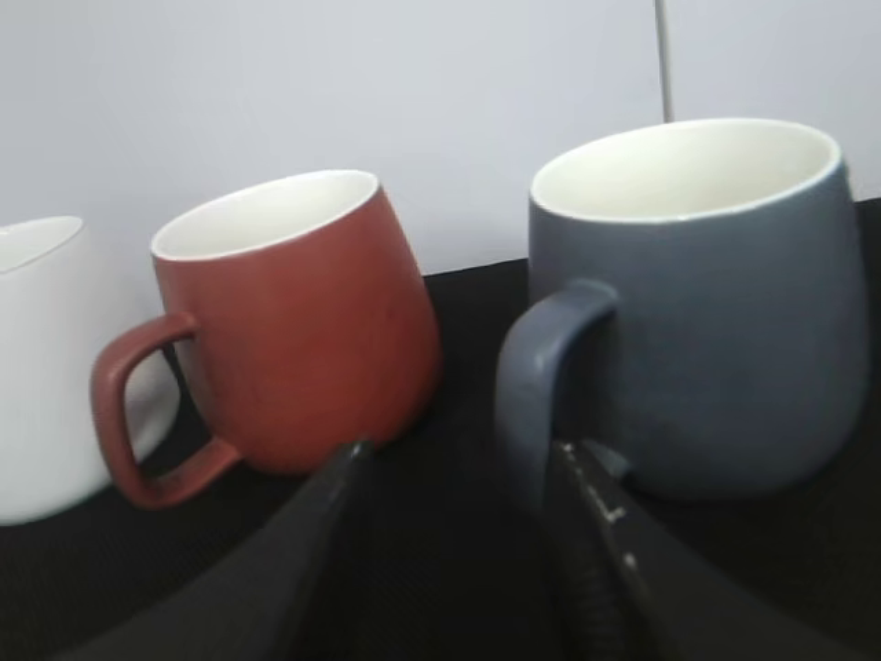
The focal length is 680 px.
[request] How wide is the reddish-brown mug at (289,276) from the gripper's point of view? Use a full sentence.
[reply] The true width of the reddish-brown mug at (289,276) is 0.109 metres.
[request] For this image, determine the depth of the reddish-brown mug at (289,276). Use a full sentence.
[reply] Seen from the camera, the reddish-brown mug at (289,276) lies at a depth of 0.201 metres.
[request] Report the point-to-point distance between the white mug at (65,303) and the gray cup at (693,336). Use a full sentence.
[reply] As the crow flies, the white mug at (65,303) to the gray cup at (693,336) is 0.212 metres.
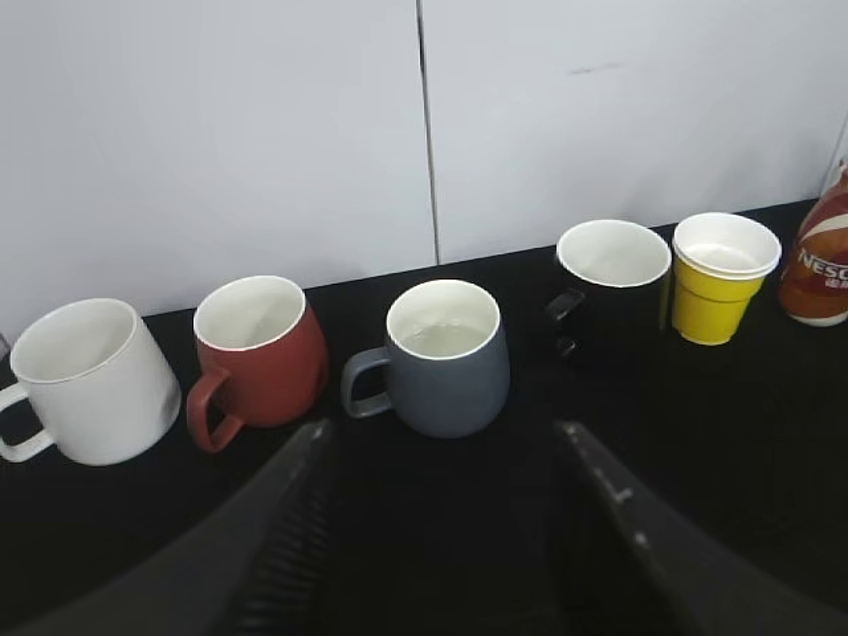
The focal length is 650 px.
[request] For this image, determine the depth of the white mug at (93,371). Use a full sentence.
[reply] Seen from the camera, the white mug at (93,371) lies at a depth of 0.429 metres.
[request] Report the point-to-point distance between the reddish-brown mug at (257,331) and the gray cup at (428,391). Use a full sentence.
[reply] As the crow flies, the reddish-brown mug at (257,331) to the gray cup at (428,391) is 0.160 metres.
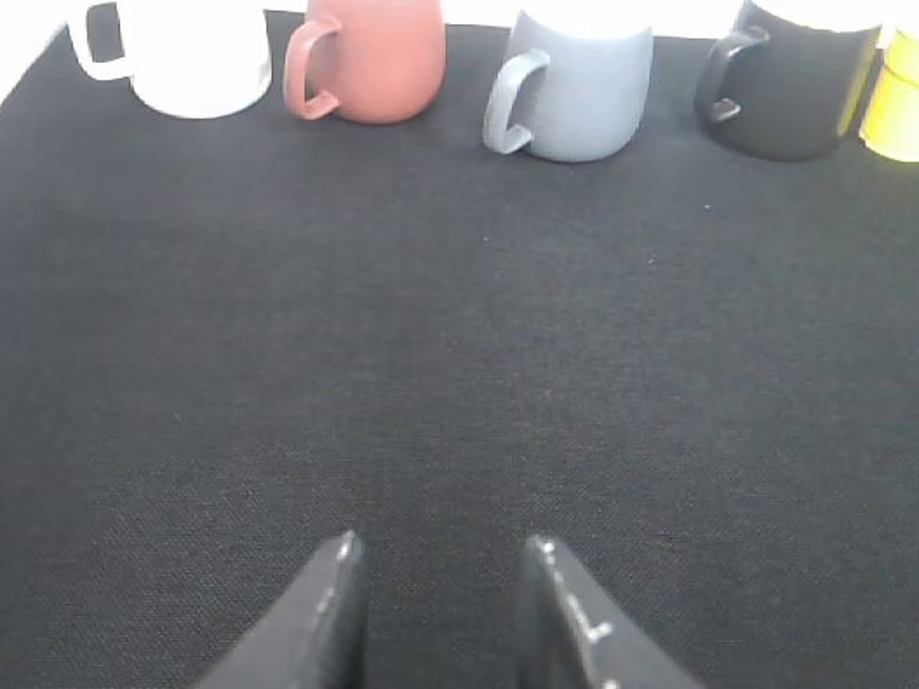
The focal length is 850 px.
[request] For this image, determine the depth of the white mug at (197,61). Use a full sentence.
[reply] Seen from the camera, the white mug at (197,61) lies at a depth of 0.530 metres.
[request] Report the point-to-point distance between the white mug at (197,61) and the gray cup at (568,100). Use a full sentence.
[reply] As the crow flies, the white mug at (197,61) to the gray cup at (568,100) is 0.228 metres.
